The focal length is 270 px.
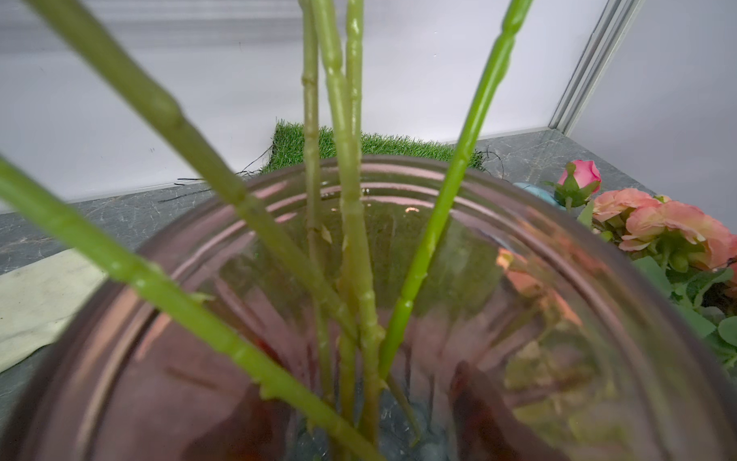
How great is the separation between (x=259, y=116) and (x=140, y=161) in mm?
187

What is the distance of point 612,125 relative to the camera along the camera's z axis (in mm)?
547

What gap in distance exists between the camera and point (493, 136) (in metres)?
0.594

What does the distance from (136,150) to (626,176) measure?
0.810 m

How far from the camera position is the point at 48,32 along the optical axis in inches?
11.48

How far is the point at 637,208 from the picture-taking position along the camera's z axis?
0.275m

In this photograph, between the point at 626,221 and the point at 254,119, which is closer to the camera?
the point at 626,221

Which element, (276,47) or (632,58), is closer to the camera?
(276,47)

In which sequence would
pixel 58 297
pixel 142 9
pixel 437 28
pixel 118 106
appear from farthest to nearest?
1. pixel 437 28
2. pixel 118 106
3. pixel 142 9
4. pixel 58 297

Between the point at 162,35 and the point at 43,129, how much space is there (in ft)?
0.621

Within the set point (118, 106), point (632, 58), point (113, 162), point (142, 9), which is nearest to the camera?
point (142, 9)

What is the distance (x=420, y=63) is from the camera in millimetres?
472

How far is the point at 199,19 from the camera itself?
0.337m

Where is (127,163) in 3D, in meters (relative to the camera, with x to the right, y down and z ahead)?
(-0.358, -0.093, 0.393)

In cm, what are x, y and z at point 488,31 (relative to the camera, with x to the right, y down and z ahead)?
(20.7, -32.2, 47.1)

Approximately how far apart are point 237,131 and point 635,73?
28.00 inches

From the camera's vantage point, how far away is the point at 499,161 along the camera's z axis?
0.488m

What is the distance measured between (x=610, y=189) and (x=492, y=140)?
203 millimetres

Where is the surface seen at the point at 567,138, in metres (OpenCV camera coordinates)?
(0.410, -0.178, 0.569)

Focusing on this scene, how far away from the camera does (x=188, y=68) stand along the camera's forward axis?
1.177 ft

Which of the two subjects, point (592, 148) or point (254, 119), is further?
point (592, 148)

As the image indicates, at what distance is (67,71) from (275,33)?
25.1cm

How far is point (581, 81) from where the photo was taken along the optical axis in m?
0.571
